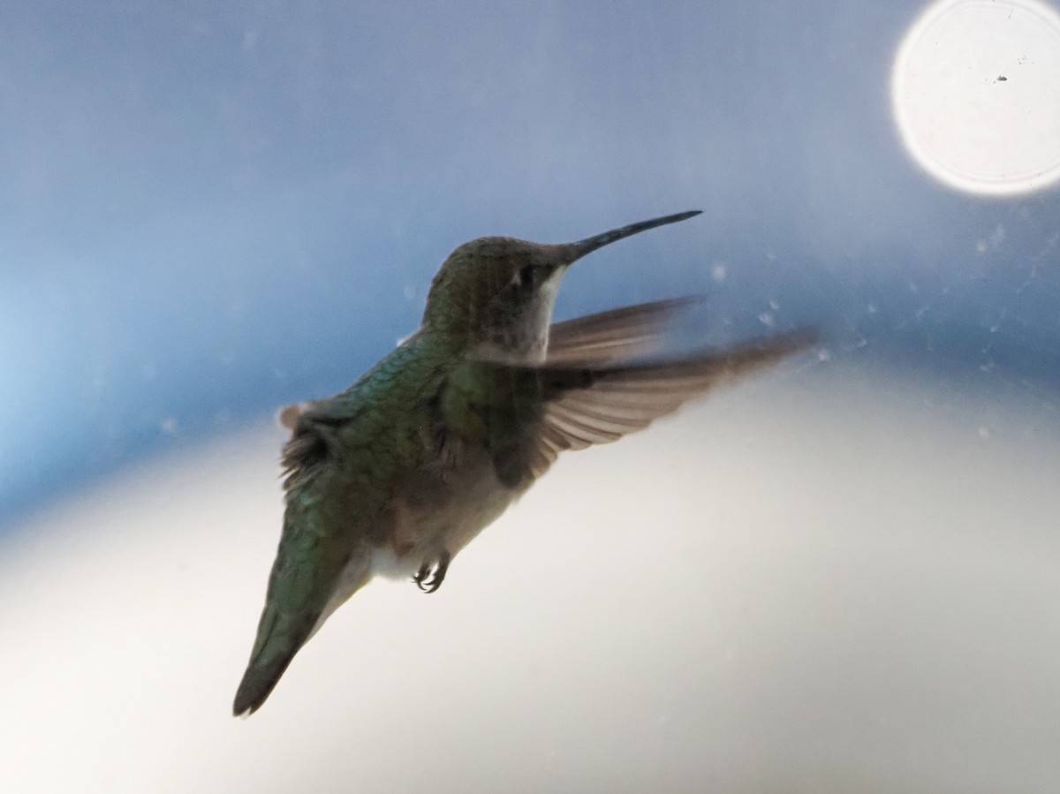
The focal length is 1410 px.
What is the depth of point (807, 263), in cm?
20.7
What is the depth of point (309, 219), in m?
0.230
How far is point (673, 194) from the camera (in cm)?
21.5
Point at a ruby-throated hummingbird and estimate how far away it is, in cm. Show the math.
Location: (466, 428)
Edge pixels: (238, 691), (695, 212)
Size in the image = √((695 − 238)² + (691 − 212)²) = 662 px
Physical size ≈ 8.3 cm
Depth = focal length × physical size / size in the image = 1410 × 8.3 / 662 = 17.7 cm
